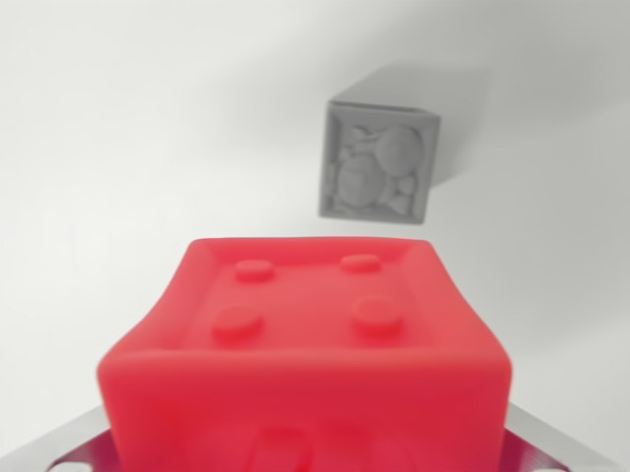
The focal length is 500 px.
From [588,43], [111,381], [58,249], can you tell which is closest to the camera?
[111,381]

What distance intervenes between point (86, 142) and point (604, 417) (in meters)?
0.379

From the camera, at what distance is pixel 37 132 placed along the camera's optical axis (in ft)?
0.948

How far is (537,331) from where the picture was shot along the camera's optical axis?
0.325 metres

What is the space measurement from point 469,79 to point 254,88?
12.0 cm

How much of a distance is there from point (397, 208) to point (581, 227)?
0.132 m

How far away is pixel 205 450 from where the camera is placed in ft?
0.236

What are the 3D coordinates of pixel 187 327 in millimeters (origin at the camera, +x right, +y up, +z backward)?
(-20, -14, -75)

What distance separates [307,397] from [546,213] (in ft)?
0.897

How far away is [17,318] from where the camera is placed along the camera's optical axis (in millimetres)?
323

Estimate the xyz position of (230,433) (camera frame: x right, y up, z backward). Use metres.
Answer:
(-0.013, -0.027, -0.070)

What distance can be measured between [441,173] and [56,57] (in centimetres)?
22.6

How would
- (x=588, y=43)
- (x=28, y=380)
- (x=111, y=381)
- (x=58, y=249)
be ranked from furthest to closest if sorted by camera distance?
1. (x=28, y=380)
2. (x=58, y=249)
3. (x=588, y=43)
4. (x=111, y=381)

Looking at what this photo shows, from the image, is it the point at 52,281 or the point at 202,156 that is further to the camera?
the point at 52,281

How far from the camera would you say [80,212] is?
30.3 centimetres

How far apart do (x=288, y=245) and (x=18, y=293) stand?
287 millimetres

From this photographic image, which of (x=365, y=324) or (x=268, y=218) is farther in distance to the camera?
(x=268, y=218)

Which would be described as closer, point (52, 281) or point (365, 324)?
point (365, 324)

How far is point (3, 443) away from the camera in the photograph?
0.352m

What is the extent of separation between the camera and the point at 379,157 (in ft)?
0.796

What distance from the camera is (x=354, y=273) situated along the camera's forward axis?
0.094 m

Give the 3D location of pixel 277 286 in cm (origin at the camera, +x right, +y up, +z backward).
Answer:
(-0.8, -0.9, -8.8)

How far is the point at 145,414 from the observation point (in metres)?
0.070
